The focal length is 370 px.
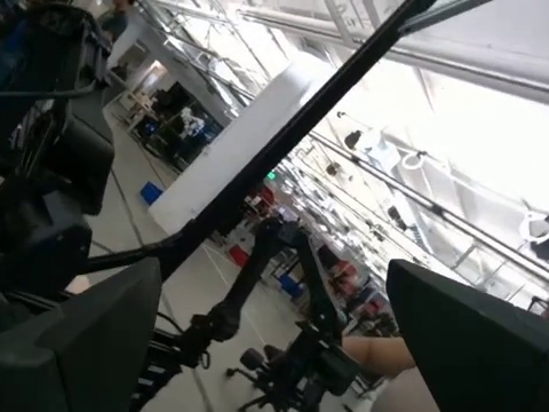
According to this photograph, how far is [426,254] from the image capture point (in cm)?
509.8

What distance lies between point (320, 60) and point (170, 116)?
236.0cm

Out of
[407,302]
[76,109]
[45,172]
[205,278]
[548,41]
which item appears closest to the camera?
[407,302]

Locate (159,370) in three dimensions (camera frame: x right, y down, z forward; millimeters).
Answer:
(-257, 366, 800)

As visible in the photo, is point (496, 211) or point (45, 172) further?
point (496, 211)

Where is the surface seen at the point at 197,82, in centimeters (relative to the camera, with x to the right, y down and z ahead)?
(-108.4, -171.1, 509.0)

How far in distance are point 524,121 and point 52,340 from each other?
3665 millimetres

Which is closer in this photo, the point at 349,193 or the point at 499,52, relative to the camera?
the point at 499,52

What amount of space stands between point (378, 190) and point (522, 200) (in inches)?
68.45

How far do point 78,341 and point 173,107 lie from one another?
544.8cm

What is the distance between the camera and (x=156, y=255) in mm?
665

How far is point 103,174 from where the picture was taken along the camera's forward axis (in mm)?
358

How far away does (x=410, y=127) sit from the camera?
173.83 inches

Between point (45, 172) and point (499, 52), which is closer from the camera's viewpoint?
point (45, 172)

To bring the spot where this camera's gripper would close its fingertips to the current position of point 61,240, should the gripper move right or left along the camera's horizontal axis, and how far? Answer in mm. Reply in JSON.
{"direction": "left", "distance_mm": 174}

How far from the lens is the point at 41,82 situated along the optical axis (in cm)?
46.2

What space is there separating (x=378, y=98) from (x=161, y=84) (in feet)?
9.384

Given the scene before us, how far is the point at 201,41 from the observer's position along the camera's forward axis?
4.940 metres

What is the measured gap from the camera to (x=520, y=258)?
4092 millimetres

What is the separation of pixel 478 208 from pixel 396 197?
100.7cm

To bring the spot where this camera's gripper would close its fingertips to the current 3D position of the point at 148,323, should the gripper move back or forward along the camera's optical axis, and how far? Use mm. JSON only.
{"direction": "back", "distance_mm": 17}

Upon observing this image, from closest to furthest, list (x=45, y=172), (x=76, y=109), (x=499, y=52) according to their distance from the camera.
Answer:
(x=45, y=172) < (x=76, y=109) < (x=499, y=52)

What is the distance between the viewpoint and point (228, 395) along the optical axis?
2616 millimetres

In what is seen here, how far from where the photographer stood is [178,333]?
2.951 feet

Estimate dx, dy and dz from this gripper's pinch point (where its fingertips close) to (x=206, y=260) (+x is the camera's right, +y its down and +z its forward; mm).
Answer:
(-880, 674, 4574)

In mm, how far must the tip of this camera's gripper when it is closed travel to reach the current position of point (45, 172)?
295

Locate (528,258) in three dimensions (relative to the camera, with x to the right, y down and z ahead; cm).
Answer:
(263.0, 54.2, 405.8)
